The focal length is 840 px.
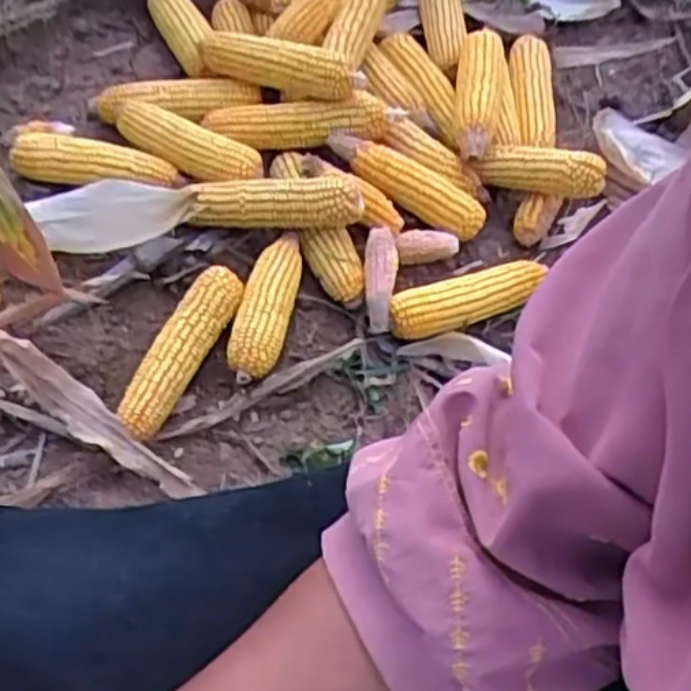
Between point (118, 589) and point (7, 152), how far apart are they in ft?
2.643

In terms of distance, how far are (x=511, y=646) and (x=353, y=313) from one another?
0.639 meters

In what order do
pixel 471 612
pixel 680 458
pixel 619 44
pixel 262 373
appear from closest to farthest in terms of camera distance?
1. pixel 680 458
2. pixel 471 612
3. pixel 262 373
4. pixel 619 44

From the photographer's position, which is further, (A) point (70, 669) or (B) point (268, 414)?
(B) point (268, 414)

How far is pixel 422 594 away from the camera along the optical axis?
0.313 metres

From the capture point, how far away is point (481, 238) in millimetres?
1023

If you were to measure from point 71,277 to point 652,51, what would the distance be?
0.883 m

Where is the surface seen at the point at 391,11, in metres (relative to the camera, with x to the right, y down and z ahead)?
(0.063, -0.465, 1.183)

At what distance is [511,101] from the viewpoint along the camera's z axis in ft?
3.488

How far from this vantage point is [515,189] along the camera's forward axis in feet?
3.469

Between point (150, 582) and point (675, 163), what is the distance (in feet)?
3.272

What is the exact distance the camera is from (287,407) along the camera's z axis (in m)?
0.888

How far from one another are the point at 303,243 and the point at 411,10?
496 millimetres

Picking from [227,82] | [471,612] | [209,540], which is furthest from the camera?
[227,82]

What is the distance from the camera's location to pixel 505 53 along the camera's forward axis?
1112 mm

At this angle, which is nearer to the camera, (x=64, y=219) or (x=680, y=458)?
(x=680, y=458)

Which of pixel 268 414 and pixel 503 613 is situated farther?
pixel 268 414

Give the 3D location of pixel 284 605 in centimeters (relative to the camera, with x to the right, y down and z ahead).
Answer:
(-2.5, 10.7, 34.4)

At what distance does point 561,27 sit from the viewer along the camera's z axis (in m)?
1.241

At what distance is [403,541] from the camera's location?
1.048ft

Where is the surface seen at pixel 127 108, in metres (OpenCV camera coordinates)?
(-0.266, -0.289, 1.022)

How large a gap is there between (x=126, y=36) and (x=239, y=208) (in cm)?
36.1

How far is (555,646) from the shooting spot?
12.50 inches
